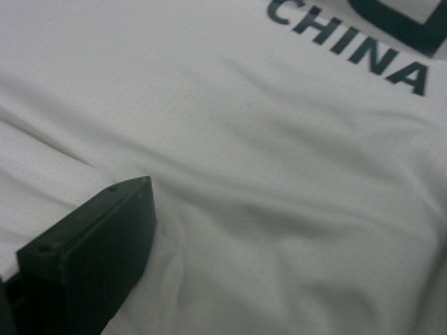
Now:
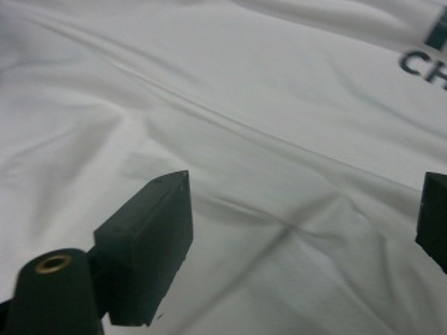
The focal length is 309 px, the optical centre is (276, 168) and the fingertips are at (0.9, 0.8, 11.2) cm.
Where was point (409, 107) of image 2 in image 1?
[267, 65]
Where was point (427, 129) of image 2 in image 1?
[283, 94]
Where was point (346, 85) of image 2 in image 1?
[197, 41]
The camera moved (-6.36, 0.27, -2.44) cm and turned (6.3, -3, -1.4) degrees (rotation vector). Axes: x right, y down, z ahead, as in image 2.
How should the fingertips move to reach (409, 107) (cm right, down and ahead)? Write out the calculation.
In image 1: (267, 65)
Lens distortion: small
Without the rotation = (267, 65) rotated by (-6.3, 3, 1.4) degrees = (285, 102)
Disparity in x = 285 - 409 = -124 px
Pixels from centre = 285 - 276 = 9 px
Depth = (focal length · move right - pixels from centre · move ahead) / disparity = (309 · (-6.36) - 9 · (-2.44)) / (-124) = (-1965.24 - (-21.96)) / (-124) = -1943.28 / (-124) = 15.7 cm
Right of the camera = (x - centre x) · depth / focal length = (409 - 276) · 15.7 / 309 = 6.8 cm
Down from the camera = (y - centre y) · depth / focal length = (107 - 168) · 15.7 / 309 = -3.1 cm
Offset = (right, down, depth) - fingertips = (6.8, -3.1, 15.7) - (0.9, 0.8, 11.2) = (5.9, -3.9, 4.5) cm
If I closed now, would that point be between the fingertips? no
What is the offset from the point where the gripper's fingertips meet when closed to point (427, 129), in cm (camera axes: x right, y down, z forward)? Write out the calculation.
In image 1: (283, 94)
Lens distortion: small
Without the rotation = (283, 94) rotated by (-6.3, 3, 1.4) degrees = (300, 129)
Disparity in x = 300 - 427 = -127 px
Pixels from centre = 300 - 276 = 24 px
Depth = (focal length · move right - pixels from centre · move ahead) / disparity = (309 · (-6.36) - 24 · (-2.44)) / (-127) = (-1965.24 - (-58.56)) / (-127) = -1906.68 / (-127) = 15.0 cm
Right of the camera = (x - centre x) · depth / focal length = (427 - 276) · 15.0 / 309 = 7.3 cm
Down from the camera = (y - centre y) · depth / focal length = (129 - 168) · 15.0 / 309 = -1.9 cm
Offset = (right, down, depth) - fingertips = (7.3, -1.9, 15.0) - (0.9, 0.8, 11.2) = (6.4, -2.7, 3.8) cm
If I closed now, would that point be between the fingertips? no
